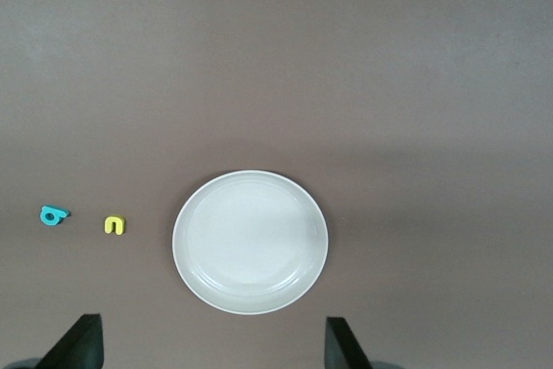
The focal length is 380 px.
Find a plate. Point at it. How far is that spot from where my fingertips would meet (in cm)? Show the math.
Where the fingertips would meet: pixel (217, 325), depth ≈ 16.4 cm
Plate: pixel (252, 242), depth ≈ 50.2 cm
Forward = object depth - fingertip depth = 50.2 - 16.4 = 33.8 cm
Right of the fingertips ≈ 2.4 cm
Down from the fingertips ≈ 1.3 cm
Straight-line distance = √(forward² + right² + down²) = √(33.8² + 2.4² + 1.3²) = 33.9 cm
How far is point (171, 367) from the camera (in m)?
0.556
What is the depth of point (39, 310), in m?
0.531
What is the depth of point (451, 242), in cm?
50.8
